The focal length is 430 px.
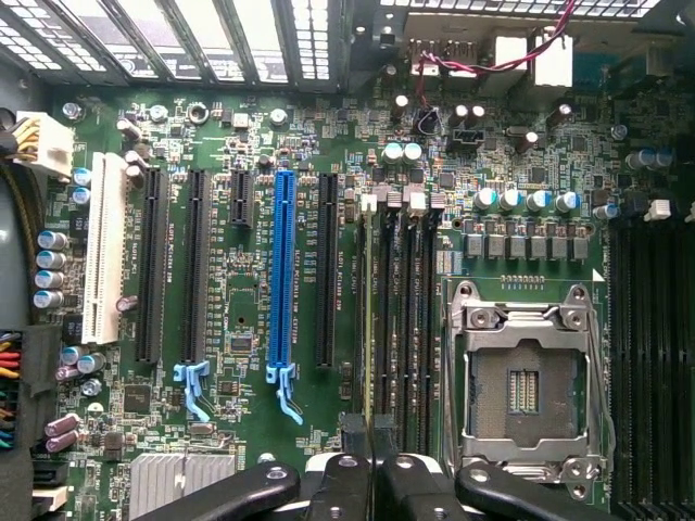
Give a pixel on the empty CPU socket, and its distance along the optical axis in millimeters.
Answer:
[526,379], 206 millimeters

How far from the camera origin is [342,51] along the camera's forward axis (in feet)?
0.581

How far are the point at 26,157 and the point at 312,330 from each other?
0.146 metres

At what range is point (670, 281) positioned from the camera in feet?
0.693

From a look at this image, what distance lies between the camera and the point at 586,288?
212 mm

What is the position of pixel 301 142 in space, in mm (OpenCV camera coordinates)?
(-22, -61, 212)

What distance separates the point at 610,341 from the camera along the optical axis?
0.690 ft

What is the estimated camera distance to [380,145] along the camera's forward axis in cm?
21.3

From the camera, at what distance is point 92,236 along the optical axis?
19.2 centimetres

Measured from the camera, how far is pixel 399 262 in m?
0.208

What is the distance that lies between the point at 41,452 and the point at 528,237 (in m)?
0.252

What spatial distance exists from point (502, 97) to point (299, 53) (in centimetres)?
10.5

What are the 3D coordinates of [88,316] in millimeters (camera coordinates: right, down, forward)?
(-115, 23, 189)

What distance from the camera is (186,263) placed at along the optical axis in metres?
0.204

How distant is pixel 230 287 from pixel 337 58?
0.377ft
